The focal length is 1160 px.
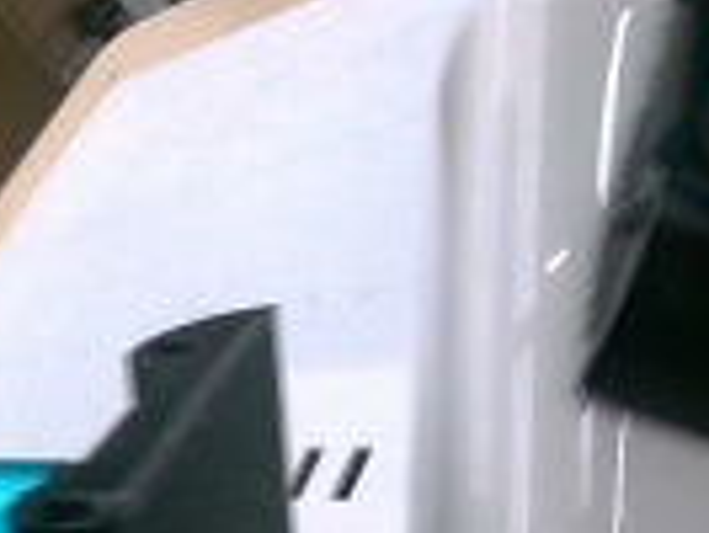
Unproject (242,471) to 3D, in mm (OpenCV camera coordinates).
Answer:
(-10, 19, 105)

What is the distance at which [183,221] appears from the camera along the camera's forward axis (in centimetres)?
46.4

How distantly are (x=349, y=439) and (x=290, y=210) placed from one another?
0.601 feet

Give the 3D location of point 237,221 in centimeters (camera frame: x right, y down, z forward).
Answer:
(-4.1, -1.6, 43.7)

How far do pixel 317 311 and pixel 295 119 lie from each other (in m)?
0.134

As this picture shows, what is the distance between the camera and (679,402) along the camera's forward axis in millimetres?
99

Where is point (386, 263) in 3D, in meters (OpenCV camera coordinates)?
(0.011, 0.000, 0.355)

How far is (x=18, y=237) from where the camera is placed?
561 mm

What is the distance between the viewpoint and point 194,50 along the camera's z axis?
1.992ft

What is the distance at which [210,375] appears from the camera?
0.099 meters

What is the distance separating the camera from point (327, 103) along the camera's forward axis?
465 millimetres

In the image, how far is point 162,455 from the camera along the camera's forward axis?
0.088 metres

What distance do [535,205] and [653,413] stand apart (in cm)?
2.3

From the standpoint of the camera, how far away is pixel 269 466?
119 mm

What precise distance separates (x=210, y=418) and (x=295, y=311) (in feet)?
0.884

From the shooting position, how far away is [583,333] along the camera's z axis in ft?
0.343

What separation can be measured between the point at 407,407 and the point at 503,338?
0.452ft
